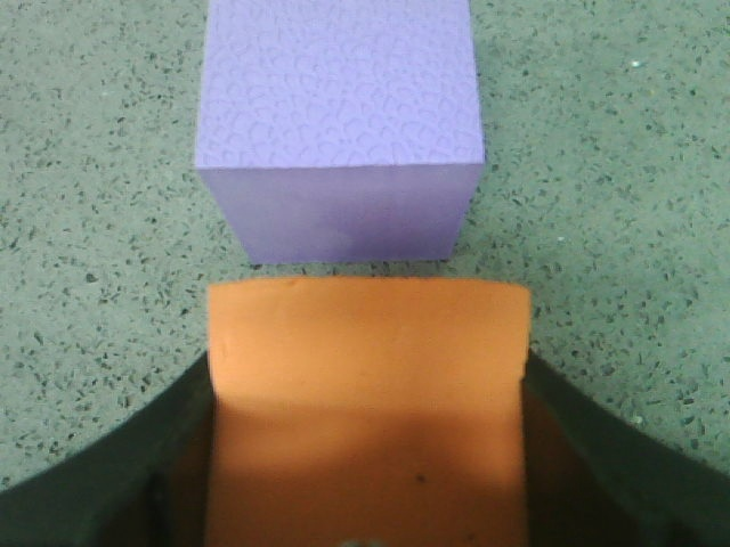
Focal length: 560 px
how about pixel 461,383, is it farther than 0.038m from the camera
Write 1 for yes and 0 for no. 1
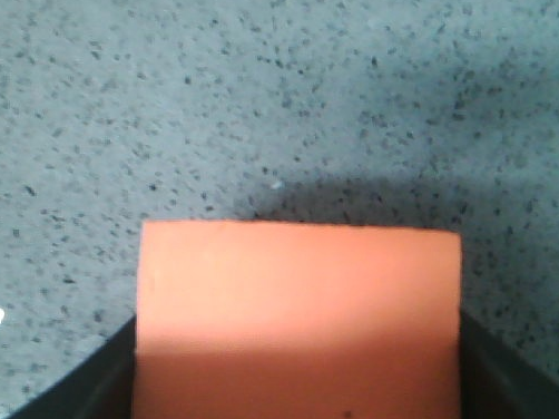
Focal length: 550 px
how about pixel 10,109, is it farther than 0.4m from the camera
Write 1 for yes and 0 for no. 0
